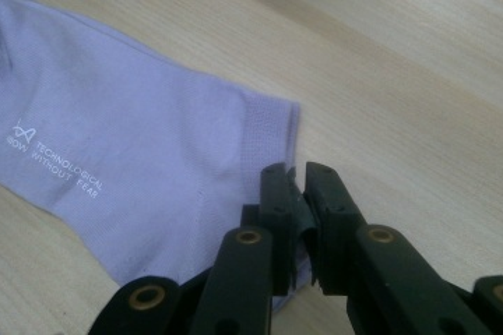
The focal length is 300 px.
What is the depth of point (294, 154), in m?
0.126
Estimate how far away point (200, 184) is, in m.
0.106
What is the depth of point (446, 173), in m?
0.121
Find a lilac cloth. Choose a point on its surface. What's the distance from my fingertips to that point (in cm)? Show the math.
Where the fingertips would meet: pixel (291, 185), depth ≈ 11.2 cm
Lilac cloth: pixel (132, 143), depth ≈ 13.0 cm
Ahead = object depth - fingertip depth = 13.0 - 11.2 = 1.8 cm
Right of the fingertips ≈ -6.7 cm
Down from the fingertips ≈ -1.7 cm
Straight-line distance = √(ahead² + right² + down²) = √(1.8² + (-6.7)² + (-1.7)²) = 7.1 cm
